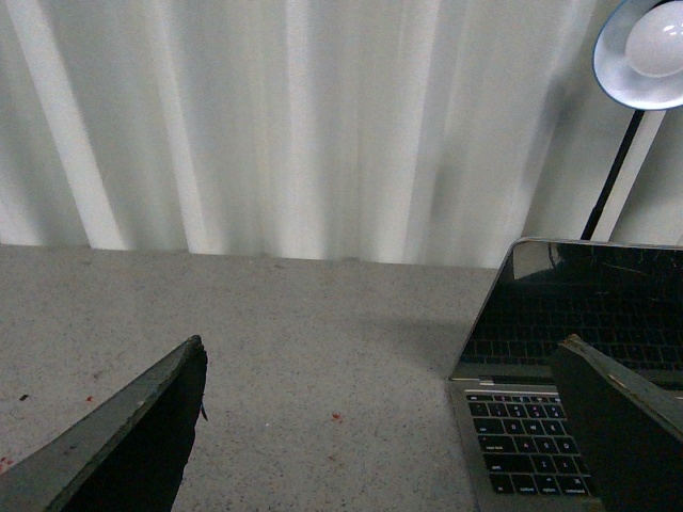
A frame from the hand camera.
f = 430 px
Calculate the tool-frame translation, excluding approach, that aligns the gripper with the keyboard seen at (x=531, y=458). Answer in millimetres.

Go 159 mm to the right and 265 mm down.

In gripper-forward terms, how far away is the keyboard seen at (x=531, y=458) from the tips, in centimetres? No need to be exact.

Still 16 cm.

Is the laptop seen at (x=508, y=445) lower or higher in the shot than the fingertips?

In the shot, the laptop seen at (x=508, y=445) appears lower than the fingertips.

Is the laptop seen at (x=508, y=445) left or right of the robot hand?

That's right.

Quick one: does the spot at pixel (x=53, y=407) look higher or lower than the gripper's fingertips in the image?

In the image, the spot at pixel (x=53, y=407) appears lower than the gripper's fingertips.

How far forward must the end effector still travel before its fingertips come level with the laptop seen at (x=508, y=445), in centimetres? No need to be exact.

It's 17 cm.

